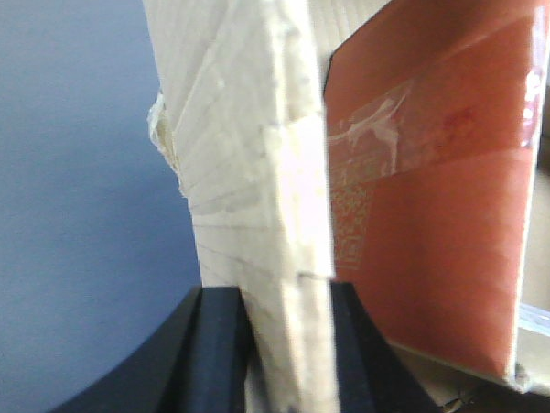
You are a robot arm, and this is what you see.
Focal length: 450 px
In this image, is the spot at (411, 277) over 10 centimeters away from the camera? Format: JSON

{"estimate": true}

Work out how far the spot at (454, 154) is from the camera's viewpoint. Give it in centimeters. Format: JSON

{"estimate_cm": 16.2}

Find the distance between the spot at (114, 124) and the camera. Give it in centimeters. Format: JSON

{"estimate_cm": 52.3}

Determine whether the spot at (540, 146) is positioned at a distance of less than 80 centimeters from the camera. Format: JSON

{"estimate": true}

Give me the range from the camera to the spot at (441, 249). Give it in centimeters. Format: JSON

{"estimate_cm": 16.5}

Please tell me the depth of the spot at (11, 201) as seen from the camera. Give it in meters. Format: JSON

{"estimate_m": 0.461}

